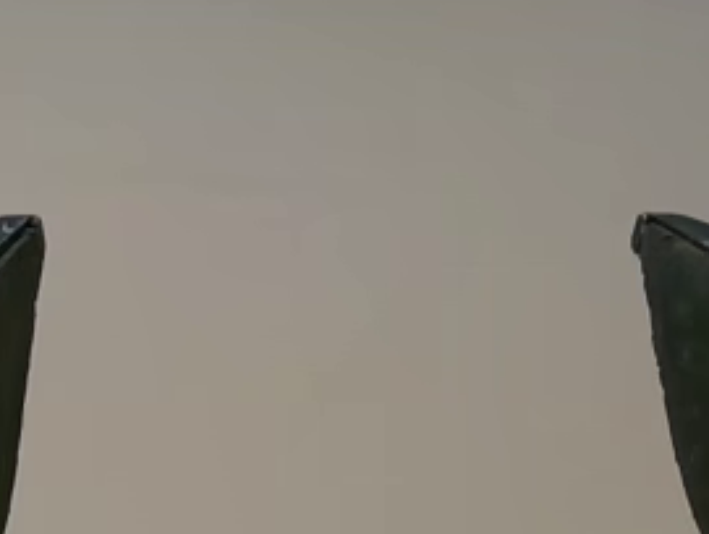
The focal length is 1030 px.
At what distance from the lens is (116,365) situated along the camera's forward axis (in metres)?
0.327

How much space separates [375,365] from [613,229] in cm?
12.0

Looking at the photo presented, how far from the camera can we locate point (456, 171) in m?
0.433

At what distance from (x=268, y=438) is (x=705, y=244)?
20.5 cm

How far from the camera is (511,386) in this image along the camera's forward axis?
0.314 meters

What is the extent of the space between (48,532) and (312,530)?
68 mm

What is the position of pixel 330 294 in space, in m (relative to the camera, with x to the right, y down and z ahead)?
(-0.009, 0.009, 0.358)

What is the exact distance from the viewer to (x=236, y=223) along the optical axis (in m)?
0.402

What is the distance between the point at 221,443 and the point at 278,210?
13.7cm

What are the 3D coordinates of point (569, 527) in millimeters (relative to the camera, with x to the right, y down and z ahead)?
(53, 64, 266)

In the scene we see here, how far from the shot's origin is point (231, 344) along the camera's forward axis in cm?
33.5

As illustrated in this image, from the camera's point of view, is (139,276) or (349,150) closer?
(139,276)

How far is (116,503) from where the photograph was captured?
27.6 centimetres

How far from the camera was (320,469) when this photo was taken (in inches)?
11.26

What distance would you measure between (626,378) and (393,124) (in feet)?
0.657

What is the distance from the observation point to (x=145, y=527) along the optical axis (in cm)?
26.8

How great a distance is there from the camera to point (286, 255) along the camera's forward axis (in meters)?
0.381

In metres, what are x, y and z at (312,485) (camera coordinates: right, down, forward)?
(-0.012, 0.058, 0.281)

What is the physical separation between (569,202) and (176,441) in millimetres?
189
